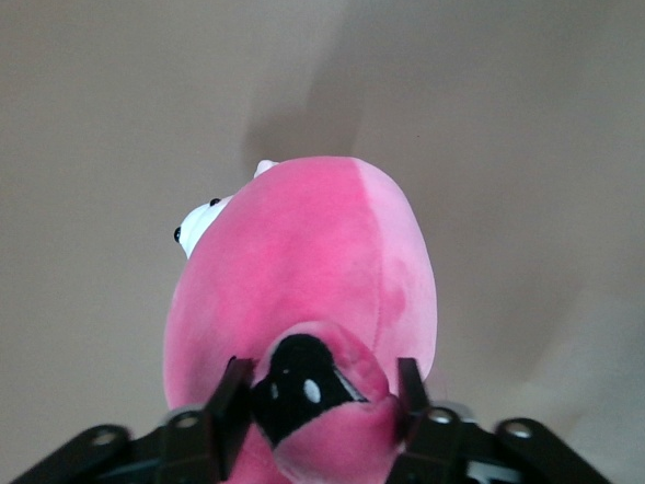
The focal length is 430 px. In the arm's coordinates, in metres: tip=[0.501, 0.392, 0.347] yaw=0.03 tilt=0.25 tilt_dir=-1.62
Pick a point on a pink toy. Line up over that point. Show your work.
Pink toy: at (308, 276)
Where the gripper would land: (346, 164)
Gap right in the image: about -0.006 m
Gap up in the image: about 0.040 m, after correcting for the viewing angle (in raw pixels, the point is below the landing spot)
Image right, in the arm's axes = (cos(yaw), sin(yaw)) = (cos(0.03), sin(0.03)) = (1.000, 0.030)
Image up, in the arm's axes = (-sin(yaw), cos(yaw)) = (-0.030, 1.000)
Move = gap right * image right + gap up * image up = -0.006 * (1.000, 0.030) + 0.040 * (-0.030, 1.000) = (-0.007, 0.040) m
Target = tip + move = (0.501, 0.392) + (-0.007, 0.040) = (0.494, 0.432) m
Distance to move = sqrt((-0.007)^2 + 0.040^2) = 0.041 m
Lined up before moving (within 0.02 m)? 0.041 >= 0.02, so no
